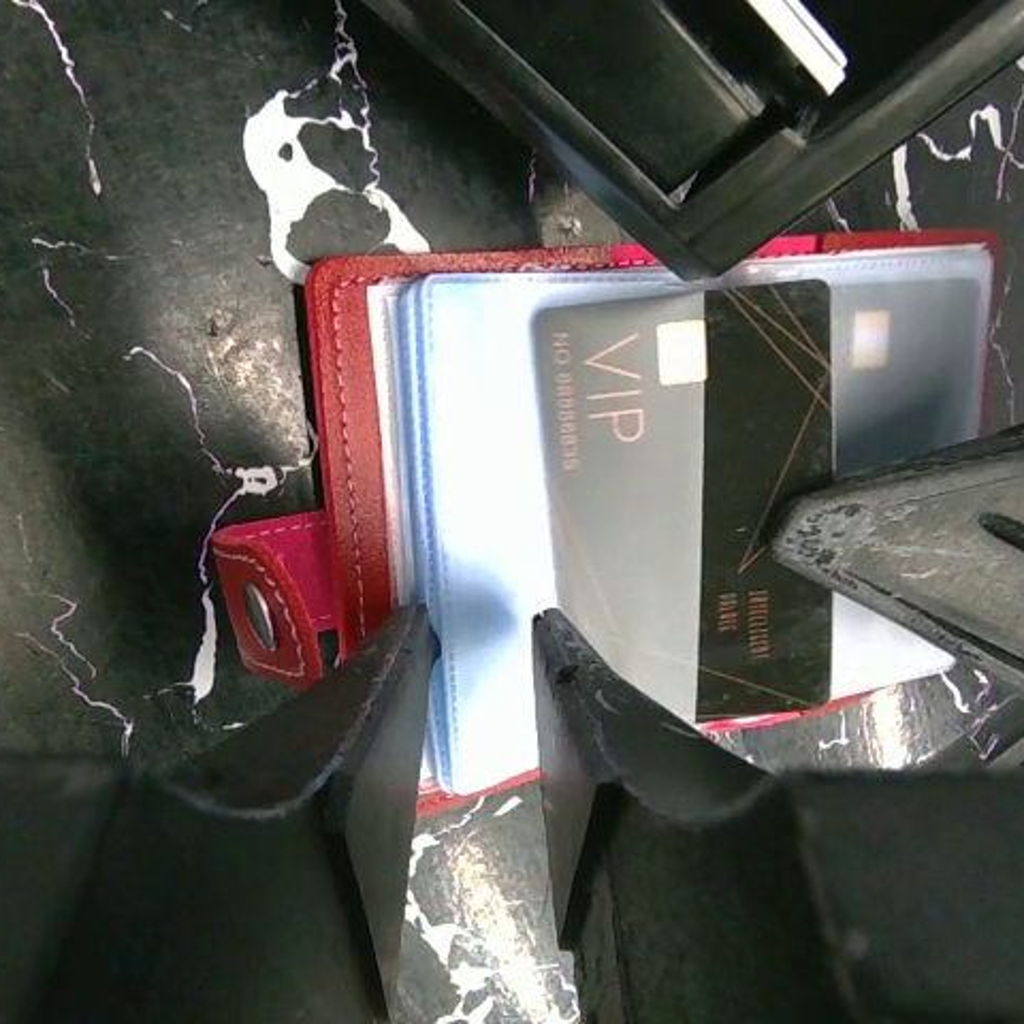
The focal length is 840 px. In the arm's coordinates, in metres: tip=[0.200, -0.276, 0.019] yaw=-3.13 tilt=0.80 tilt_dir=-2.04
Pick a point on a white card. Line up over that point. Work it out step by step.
White card: pixel (794, 33)
Going straight down, the gripper lands at: (476, 627)
Gap right in the picture ~ 0.014 m
Gap up in the picture ~ 0.083 m
Picture right, in the arm's axes = (cos(yaw), sin(yaw)) = (cos(-3.13), sin(-3.13)) = (-1.000, -0.012)
Picture up, in the arm's axes = (-sin(yaw), cos(yaw)) = (0.012, -1.000)
Move = gap right * picture right + gap up * picture up = 0.014 * (-1.000, -0.012) + 0.083 * (0.012, -1.000) = (-0.013, -0.083) m
New position = tip + move = (0.200, -0.276) + (-0.013, -0.083) = (0.187, -0.359) m
Distance to move = sqrt((-0.013)**2 + (-0.083)**2) = 0.084 m
Lined up before moving (within 0.02 m)? 0.084 >= 0.02, so no
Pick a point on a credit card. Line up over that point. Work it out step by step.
Credit card: pixel (645, 502)
Going straight down, the gripper lands at: (476, 627)
Gap right in the picture ~ 0.032 m
Gap up in the picture ~ 0.021 m
Picture right, in the arm's axes = (cos(yaw), sin(yaw)) = (cos(-3.13), sin(-3.13)) = (-1.000, -0.012)
Picture up, in the arm's axes = (-sin(yaw), cos(yaw)) = (0.012, -1.000)
Move = gap right * picture right + gap up * picture up = 0.032 * (-1.000, -0.012) + 0.021 * (0.012, -1.000) = (-0.032, -0.021) m
New position = tip + move = (0.200, -0.276) + (-0.032, -0.021) = (0.168, -0.297) m
Distance to move = sqrt((-0.032)**2 + (-0.021)**2) = 0.038 m
Lined up before moving (within 0.02 m)? 0.038 >= 0.02, so no
